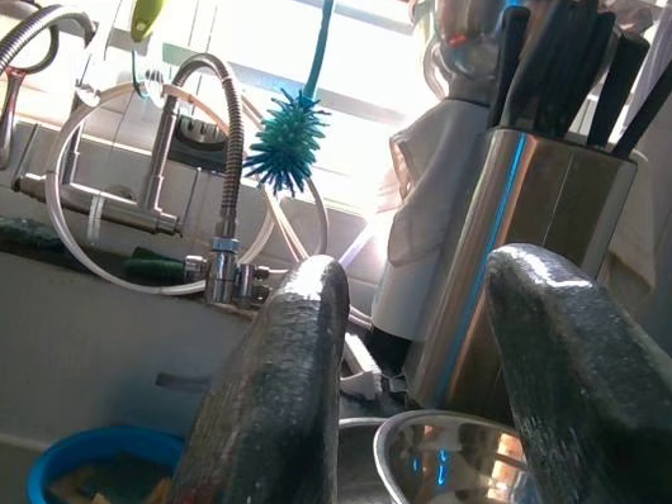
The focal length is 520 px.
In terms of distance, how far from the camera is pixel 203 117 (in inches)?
22.53

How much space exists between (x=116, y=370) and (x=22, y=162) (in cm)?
26.2

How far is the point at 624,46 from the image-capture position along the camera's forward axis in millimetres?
373

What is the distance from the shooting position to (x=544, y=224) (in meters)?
0.353

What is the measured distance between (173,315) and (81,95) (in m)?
0.245

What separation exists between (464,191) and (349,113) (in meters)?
0.244

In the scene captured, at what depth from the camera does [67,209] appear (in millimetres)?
523

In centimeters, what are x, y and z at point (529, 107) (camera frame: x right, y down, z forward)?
(13.8, -10.4, 35.7)

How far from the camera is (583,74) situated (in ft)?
1.180

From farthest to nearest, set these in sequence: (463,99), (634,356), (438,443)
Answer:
(463,99)
(438,443)
(634,356)

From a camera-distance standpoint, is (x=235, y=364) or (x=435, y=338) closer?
(x=235, y=364)

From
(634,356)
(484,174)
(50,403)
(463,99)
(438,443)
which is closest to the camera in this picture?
(634,356)

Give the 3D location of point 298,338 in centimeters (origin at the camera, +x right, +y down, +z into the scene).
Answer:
(-0.5, 1.1, 6.5)

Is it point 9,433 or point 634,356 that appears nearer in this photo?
point 634,356

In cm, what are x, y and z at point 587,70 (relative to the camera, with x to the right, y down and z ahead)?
(18.2, -13.2, 36.1)

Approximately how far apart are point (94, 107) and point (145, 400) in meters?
0.320

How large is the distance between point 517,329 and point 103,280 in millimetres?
515

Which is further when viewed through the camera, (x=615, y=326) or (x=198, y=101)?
(x=198, y=101)

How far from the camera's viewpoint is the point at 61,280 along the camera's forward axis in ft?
1.700

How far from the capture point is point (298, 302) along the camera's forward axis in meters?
0.072

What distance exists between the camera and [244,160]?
1.330ft

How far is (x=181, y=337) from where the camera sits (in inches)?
21.17

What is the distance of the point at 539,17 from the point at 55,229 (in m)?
0.519
